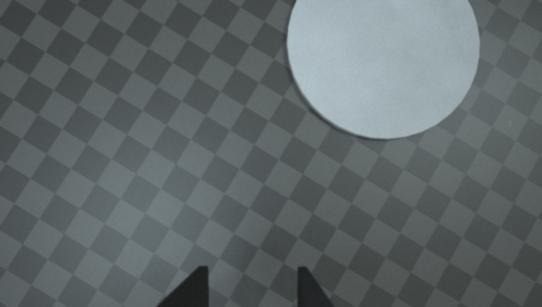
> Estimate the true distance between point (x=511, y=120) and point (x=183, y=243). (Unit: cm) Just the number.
16.5
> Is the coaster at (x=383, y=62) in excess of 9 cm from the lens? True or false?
True.
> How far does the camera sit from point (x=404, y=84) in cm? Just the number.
18.9
